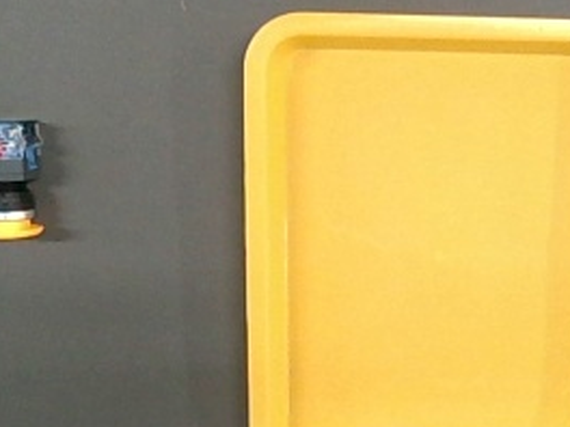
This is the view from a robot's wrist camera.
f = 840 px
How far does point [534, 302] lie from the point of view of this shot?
The depth is 0.588 metres.
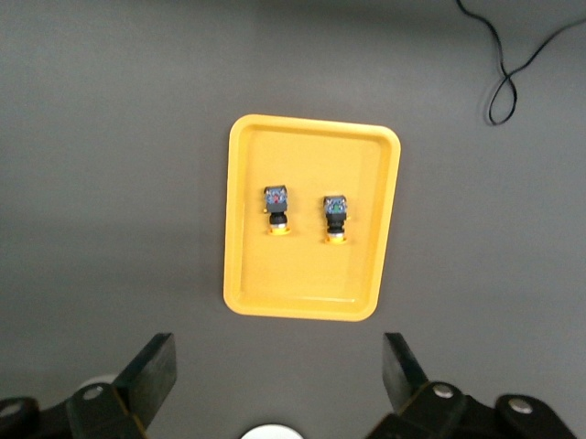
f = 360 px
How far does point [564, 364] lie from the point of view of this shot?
The depth is 0.691 metres.
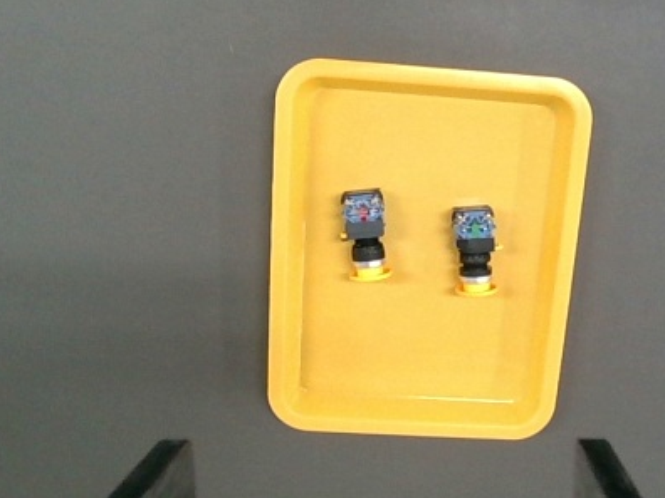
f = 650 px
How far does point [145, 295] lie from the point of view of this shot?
The depth is 0.625 metres.
